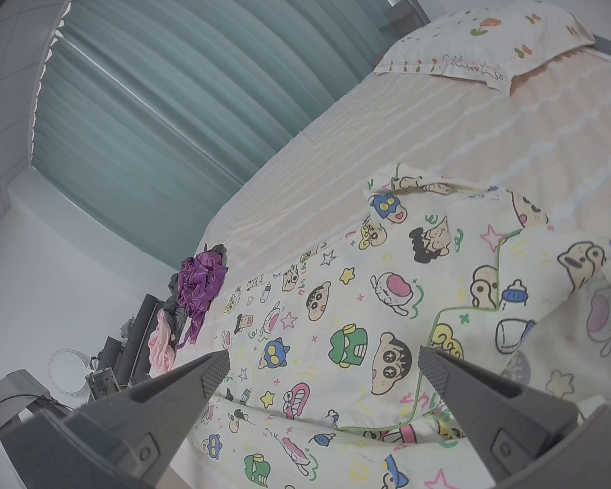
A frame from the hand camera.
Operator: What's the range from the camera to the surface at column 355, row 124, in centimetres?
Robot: 54.1 cm, roughly.
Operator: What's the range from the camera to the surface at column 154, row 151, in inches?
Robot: Around 52.8 in.
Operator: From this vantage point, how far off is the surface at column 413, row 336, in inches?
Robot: About 5.8 in.
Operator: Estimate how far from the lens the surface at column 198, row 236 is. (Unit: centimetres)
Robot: Roughly 195.3 cm from the viewpoint.
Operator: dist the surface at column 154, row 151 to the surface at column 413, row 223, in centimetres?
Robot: Best guess: 189.5 cm.
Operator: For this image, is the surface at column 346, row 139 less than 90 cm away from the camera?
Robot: yes
